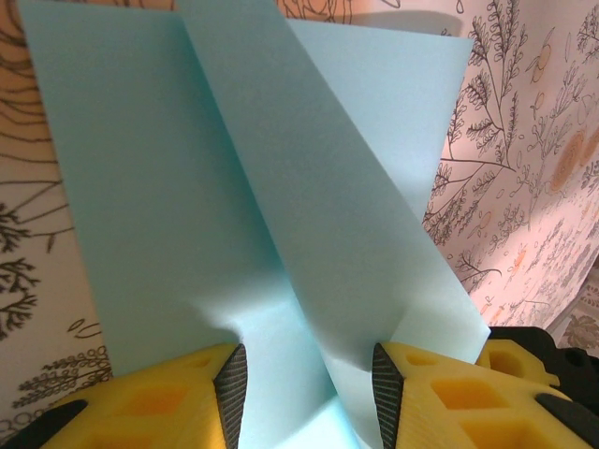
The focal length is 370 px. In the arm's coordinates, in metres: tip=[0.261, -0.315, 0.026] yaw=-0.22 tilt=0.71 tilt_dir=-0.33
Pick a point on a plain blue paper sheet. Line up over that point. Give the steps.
Plain blue paper sheet: pixel (188, 275)
Going straight down, the gripper lands at: (281, 332)
Error right in the image ~ -0.022 m
Error up in the image ~ 0.031 m
Image right, in the arm's axes = (cos(yaw), sin(yaw)) = (cos(-0.22), sin(-0.22)) = (0.976, -0.218)
Image up, in the arm's axes = (-sin(yaw), cos(yaw)) = (0.218, 0.976)
Move = error right * image right + error up * image up = -0.022 * (0.976, -0.218) + 0.031 * (0.218, 0.976) = (-0.015, 0.035) m
Goal = tip + move = (0.261, -0.315) + (-0.015, 0.035) = (0.246, -0.280) m
Distance to move = sqrt((-0.015)**2 + 0.035**2) = 0.038 m
Lined up already (within 0.02 m)? 0.038 >= 0.02, so no
